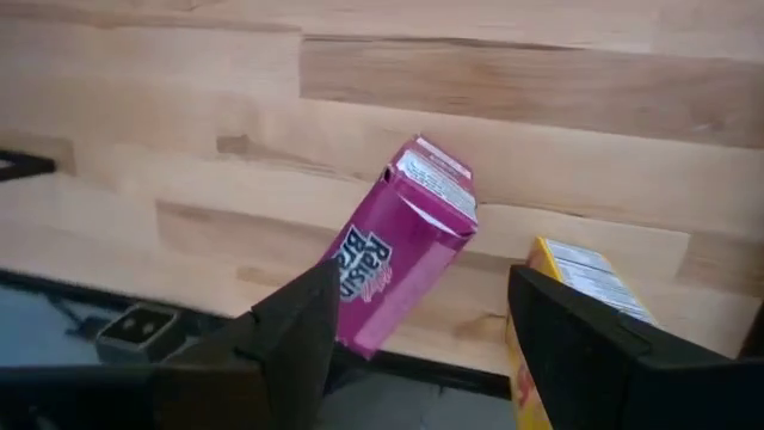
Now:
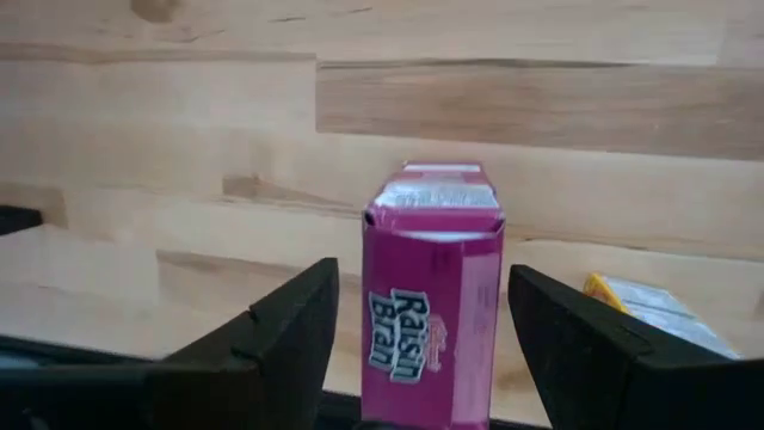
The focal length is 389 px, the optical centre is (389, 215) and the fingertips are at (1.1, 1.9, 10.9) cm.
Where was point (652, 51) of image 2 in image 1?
[594, 38]
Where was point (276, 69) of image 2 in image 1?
[265, 39]
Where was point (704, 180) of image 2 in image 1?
[637, 156]
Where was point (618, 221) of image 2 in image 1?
[562, 190]
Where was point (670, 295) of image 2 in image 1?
[601, 257]
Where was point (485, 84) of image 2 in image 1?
[448, 60]
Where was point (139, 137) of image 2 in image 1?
[140, 97]
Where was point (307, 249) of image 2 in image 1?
[292, 204]
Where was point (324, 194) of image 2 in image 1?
[307, 155]
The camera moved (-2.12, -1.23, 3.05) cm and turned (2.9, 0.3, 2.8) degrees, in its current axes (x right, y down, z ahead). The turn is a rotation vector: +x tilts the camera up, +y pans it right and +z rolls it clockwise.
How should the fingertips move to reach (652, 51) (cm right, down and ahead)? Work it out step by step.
Same point in image 1: (594, 38)
Lens distortion: small
Without the rotation = (594, 38) rotated by (-2.9, -0.3, -2.8) degrees = (579, 52)
Parallax in x = 579 - 652 = -73 px
Pixels from centre = 579 - 389 = 190 px
Depth = (focal length · move right - pixels from centre · move ahead) / parallax = (389 · (-2.12) - 190 · 3.05) / (-73) = (-824.68 - 579.5) / (-73) = -1404.18 / (-73) = 19.2 cm
Right of the camera ≈ 13.2 cm
Down from the camera ≈ -8.2 cm
Offset = (right, down, depth) - fingertips = (13.2, -8.2, 19.2) - (1.1, 1.9, 10.9) = (12.1, -10.1, 8.3) cm
Is that point where the fingertips would close? no
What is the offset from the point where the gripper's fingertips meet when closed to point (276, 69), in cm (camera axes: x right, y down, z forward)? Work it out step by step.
Same point in image 1: (265, 39)
Lens distortion: small
Without the rotation = (265, 39) rotated by (-2.9, -0.3, -2.8) degrees = (258, 68)
Parallax in x = 258 - 276 = -18 px
Pixels from centre = 258 - 389 = -131 px
Depth = (focal length · move right - pixels from centre · move ahead) / parallax = (389 · (-2.12) - (-131) · 3.05) / (-18) = (-824.68 - (-399.55)) / (-18) = -425.13 / (-18) = 23.6 cm
Right of the camera = (x - centre x) · depth / focal length = (276 - 389) · 23.6 / 389 = -6.9 cm
Down from the camera = (y - centre y) · depth / focal length = (69 - 215) · 23.6 / 389 = -8.9 cm
Offset = (right, down, depth) - fingertips = (-6.9, -8.9, 23.6) - (1.1, 1.9, 10.9) = (-8.0, -10.8, 12.7) cm
Is that point where the fingertips would close? no
